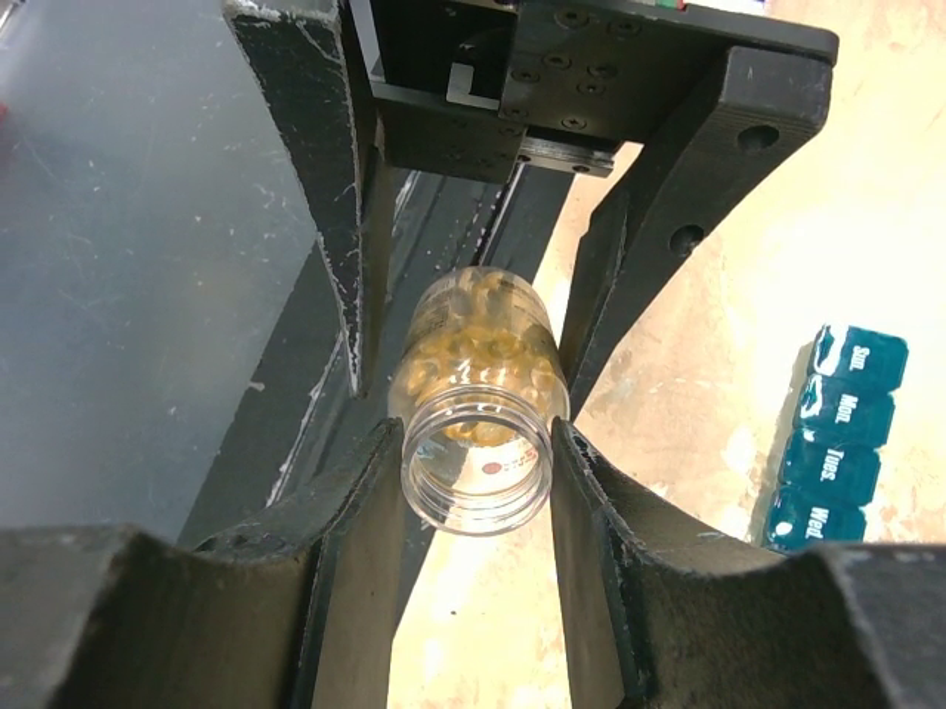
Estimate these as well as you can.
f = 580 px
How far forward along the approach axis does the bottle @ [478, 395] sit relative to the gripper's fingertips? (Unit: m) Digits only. 0.005
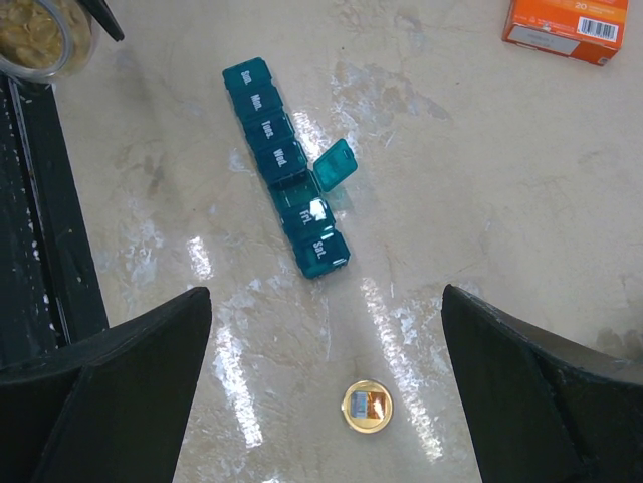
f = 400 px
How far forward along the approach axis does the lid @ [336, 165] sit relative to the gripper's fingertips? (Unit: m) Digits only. 0.165
